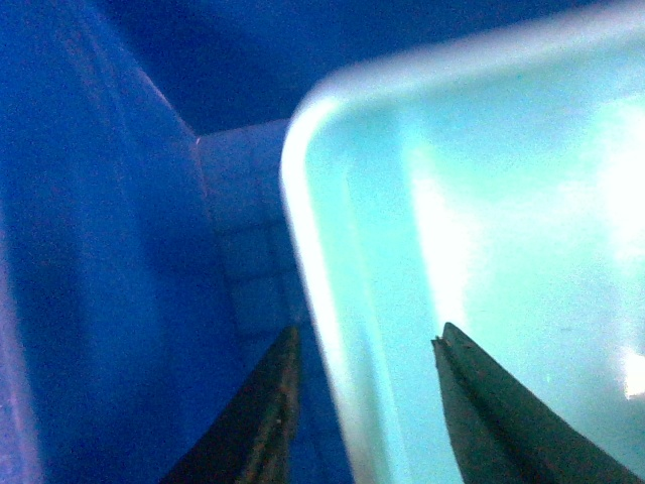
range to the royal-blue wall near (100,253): 4.7 in
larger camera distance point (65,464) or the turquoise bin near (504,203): The turquoise bin near (504,203)
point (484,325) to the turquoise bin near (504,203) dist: 2.1 in
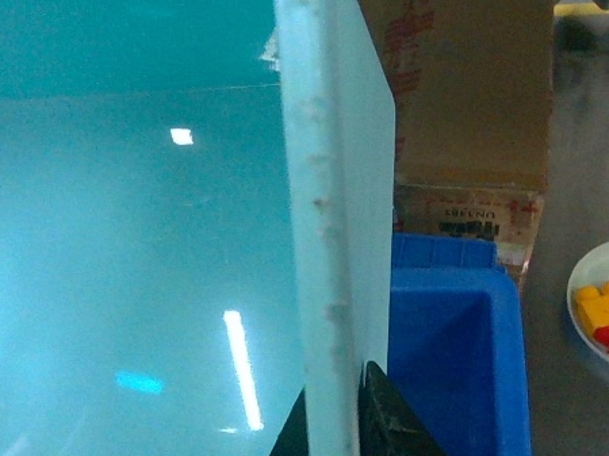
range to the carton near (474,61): 27.3 in
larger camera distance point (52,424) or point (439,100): Point (439,100)
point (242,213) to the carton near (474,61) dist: 24.2 in
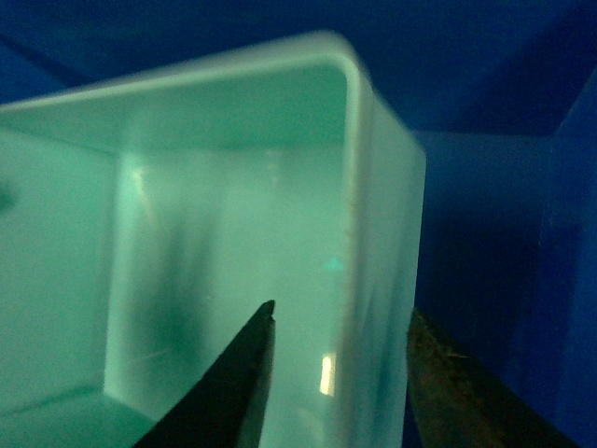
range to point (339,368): 3.4 in
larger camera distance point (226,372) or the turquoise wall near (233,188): The turquoise wall near (233,188)
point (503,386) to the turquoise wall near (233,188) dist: 8.1 in
